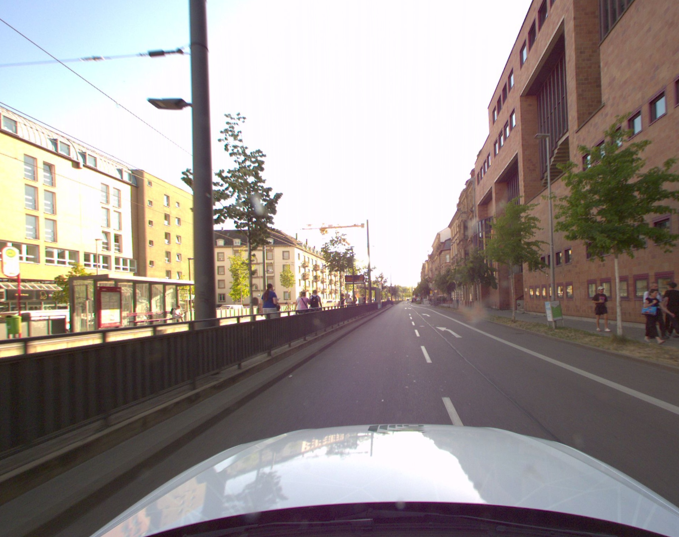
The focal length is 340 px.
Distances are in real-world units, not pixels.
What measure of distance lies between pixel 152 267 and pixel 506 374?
52.9m

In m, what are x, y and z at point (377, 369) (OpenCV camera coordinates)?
(0.85, 2.18, 7.26)

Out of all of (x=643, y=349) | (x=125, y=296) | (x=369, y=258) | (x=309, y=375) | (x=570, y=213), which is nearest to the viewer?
(x=309, y=375)

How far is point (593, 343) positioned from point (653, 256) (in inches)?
194

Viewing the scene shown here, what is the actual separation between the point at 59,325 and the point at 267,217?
46.2 feet

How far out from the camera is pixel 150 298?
73.7ft

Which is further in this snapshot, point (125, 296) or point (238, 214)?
point (125, 296)

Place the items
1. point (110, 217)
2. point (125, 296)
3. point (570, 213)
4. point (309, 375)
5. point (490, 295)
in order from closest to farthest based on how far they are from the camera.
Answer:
1. point (309, 375)
2. point (570, 213)
3. point (125, 296)
4. point (490, 295)
5. point (110, 217)

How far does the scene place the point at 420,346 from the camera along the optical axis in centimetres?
1065

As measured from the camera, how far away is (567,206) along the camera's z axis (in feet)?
35.0

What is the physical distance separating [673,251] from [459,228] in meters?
40.9

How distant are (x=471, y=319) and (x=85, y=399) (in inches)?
909

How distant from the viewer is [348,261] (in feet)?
71.1

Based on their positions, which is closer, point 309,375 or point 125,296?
point 309,375

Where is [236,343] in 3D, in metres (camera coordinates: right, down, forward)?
(-1.80, 1.35, 6.43)

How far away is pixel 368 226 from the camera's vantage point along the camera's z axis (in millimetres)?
36330

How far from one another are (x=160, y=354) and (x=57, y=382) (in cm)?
125

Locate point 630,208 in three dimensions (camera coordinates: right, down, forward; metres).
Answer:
(8.34, -1.72, 8.74)

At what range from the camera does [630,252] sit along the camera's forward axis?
34.0ft

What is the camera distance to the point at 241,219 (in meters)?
8.92

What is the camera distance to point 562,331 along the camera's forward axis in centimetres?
1248

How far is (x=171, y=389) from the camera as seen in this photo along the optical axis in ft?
15.2

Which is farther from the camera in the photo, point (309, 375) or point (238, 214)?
point (238, 214)
